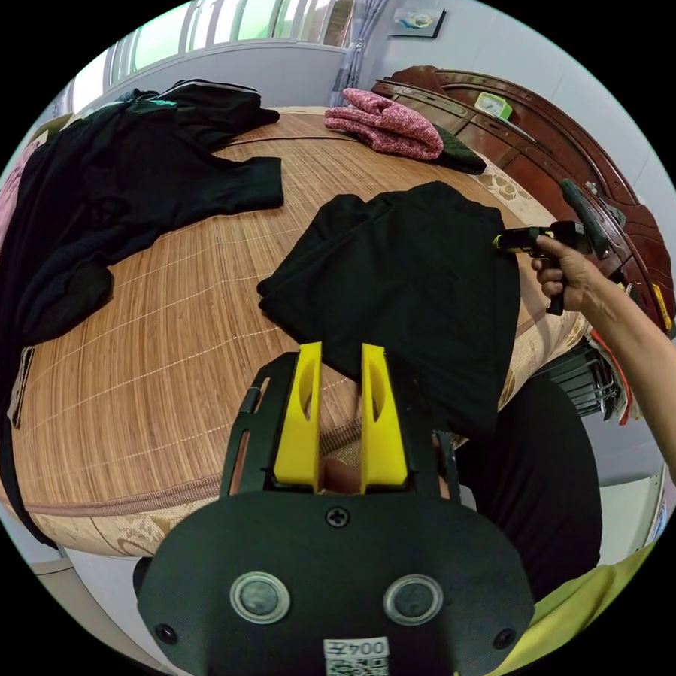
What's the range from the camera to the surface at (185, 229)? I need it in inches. 10.3 inches
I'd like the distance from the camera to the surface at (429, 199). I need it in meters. 0.367 meters
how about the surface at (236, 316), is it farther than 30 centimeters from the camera No
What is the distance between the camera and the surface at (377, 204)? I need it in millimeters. 311 millimeters
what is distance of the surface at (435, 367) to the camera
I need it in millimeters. 202 millimeters
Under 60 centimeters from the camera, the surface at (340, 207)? Yes
